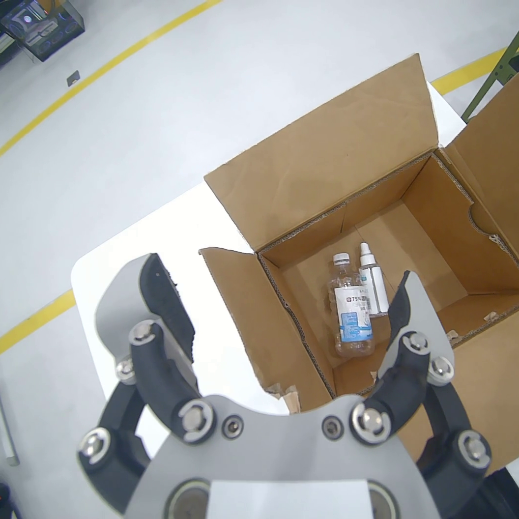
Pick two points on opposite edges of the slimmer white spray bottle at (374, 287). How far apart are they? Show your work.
Physical size ≈ 13.9 cm
Edge pixels: (363, 242), (381, 315)
Size in pixels = √((381 - 363)² + (315 - 242)²) = 75 px
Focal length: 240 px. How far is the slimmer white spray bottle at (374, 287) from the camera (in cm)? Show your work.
Distance = focal length × physical size / size in pixels = 240 × 13.9 / 75 = 44.5 cm
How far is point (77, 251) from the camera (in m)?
1.321
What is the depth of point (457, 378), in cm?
26.2
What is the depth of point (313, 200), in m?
0.324
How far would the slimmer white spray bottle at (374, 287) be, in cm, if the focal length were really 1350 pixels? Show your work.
Distance = focal length × physical size / size in pixels = 1350 × 13.9 / 75 = 250.2 cm
